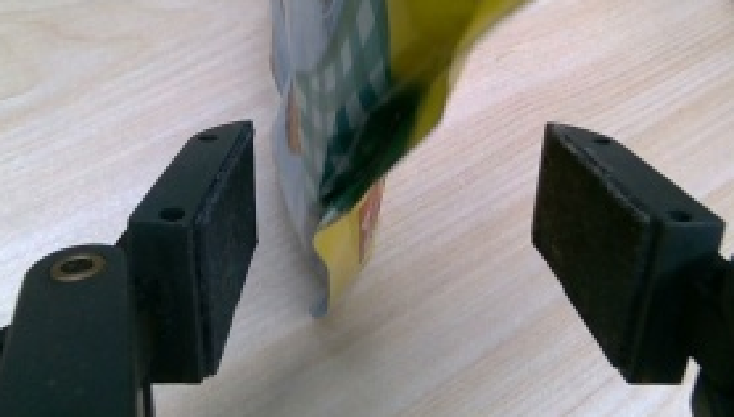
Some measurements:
1. At what distance from the camera does the yellow pouch located at (394,25) appear? A rough figure will do.
about 7 cm
2. Distance from the surface at (17,117) to the yellow pouch located at (394,25)? A rough figure will do.
about 13 cm
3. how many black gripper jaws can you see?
two
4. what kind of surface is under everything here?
light wood-grain surface
5. I'm trying to figure out if the surface at (93,122) or the surface at (568,162) is closer to the camera. Which?
the surface at (568,162)
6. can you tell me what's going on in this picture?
a colorful crinkly packet with yellow and green checkered parts is between two black gripper jaws, over a pale wood-look surface.
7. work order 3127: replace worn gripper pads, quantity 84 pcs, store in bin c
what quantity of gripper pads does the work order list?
the work order lists 84 pcs of gripper pads.
